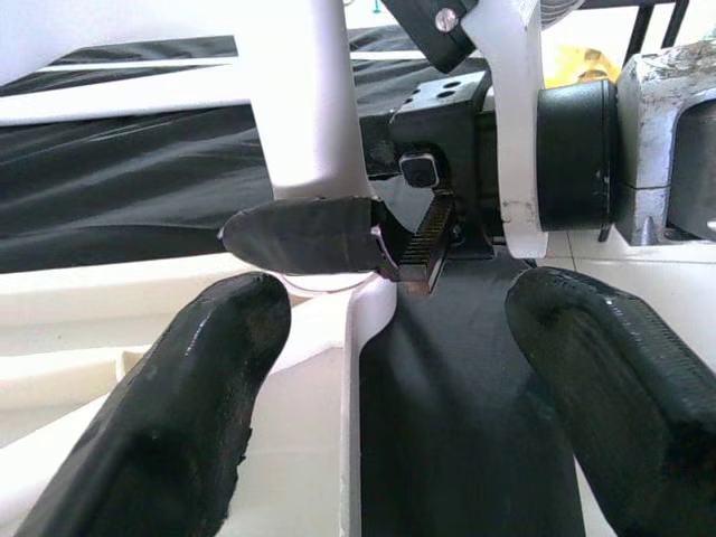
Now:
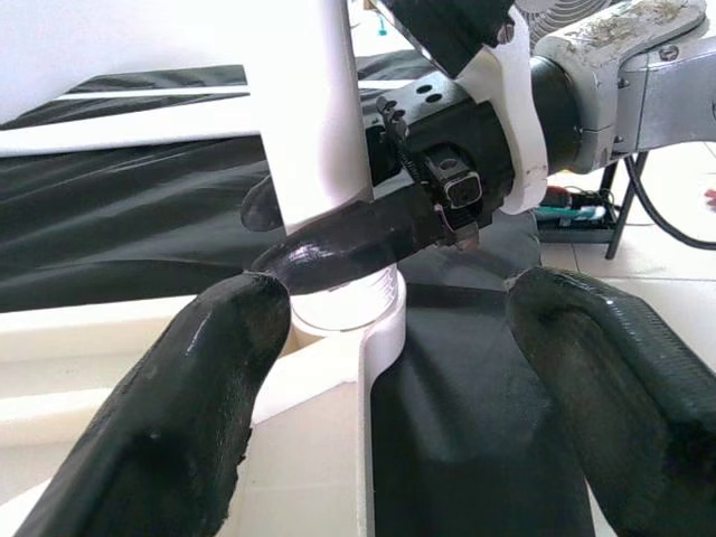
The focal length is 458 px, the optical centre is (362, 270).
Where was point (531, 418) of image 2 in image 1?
[523, 377]
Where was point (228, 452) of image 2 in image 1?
on the gripper
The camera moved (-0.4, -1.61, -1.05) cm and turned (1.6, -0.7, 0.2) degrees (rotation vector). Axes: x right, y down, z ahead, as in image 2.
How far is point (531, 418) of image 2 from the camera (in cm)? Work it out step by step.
Match in image 1: (523, 377)
Lens distortion: small
Corrected for the turn = (523, 377) rotated by (-1.6, 0.7, -0.2) degrees = (531, 391)
Disparity in y = 391 - 418 = -27 px
Pixels from centre = 391 - 270 = 121 px
Depth = (focal length · move down - pixels from centre · move ahead) / disparity = (458 · (-1.61) - 121 · (-1.05)) / (-27) = (-737.38 - (-127.05)) / (-27) = -610.33 / (-27) = 22.6 cm
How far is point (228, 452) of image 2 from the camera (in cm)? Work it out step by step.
Match in image 1: it moves with the camera, so can't triangulate
Depth by eye ≈ 7.2 cm
